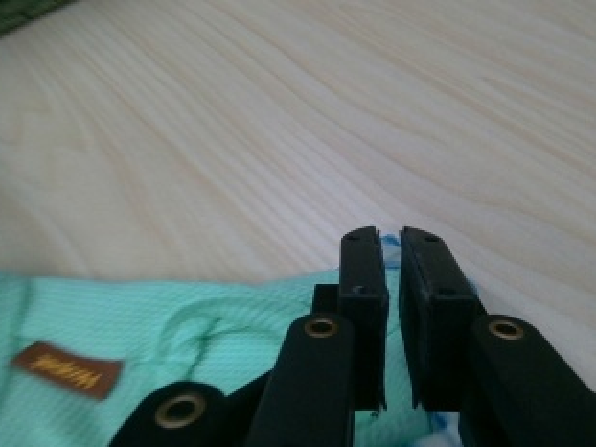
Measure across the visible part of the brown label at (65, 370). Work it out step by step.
Actual size ≈ 1.1 cm
Edge pixels: (61, 386), (70, 353)
Size in pixels = √((70 − 61)² + (386 − 353)²) = 34 px
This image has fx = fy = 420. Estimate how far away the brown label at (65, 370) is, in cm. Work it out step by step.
Distance = focal length × actual size / size in pixels = 420 × 1.1 / 34 = 13.6 cm
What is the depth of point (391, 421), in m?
0.112
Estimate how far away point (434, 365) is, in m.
0.070
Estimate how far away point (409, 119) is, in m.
0.197
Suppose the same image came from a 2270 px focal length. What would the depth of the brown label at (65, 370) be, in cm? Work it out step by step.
Distance = focal length × actual size / size in pixels = 2270 × 1.1 / 34 = 73.4 cm
